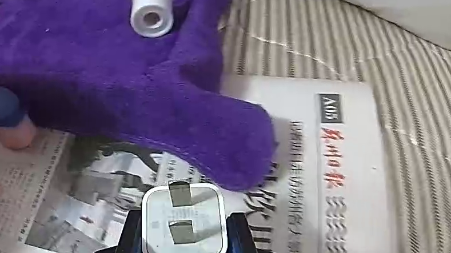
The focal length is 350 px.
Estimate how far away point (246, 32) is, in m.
0.24
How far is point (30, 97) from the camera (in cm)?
18.3
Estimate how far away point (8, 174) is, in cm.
18.6
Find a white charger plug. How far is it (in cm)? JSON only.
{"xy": [184, 229], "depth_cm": 10.3}
